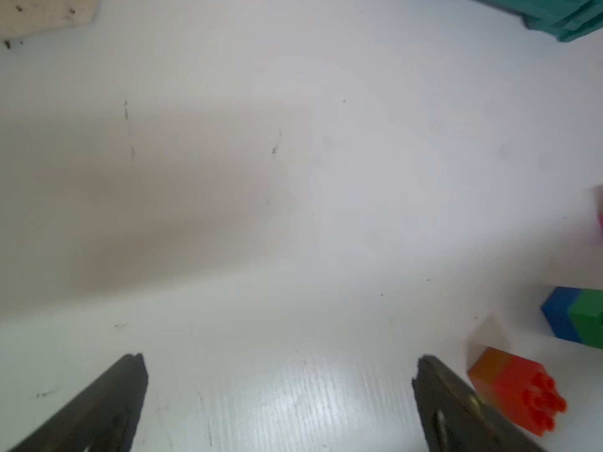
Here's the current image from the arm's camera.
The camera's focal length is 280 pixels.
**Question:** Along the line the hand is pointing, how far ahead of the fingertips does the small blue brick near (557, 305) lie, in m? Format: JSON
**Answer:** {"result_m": 0.120}

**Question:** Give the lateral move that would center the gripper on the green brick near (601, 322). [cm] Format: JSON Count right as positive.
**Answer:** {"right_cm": 25.1}

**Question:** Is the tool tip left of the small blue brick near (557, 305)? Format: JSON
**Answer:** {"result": true}

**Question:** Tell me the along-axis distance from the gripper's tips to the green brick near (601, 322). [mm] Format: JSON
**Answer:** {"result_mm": 94}

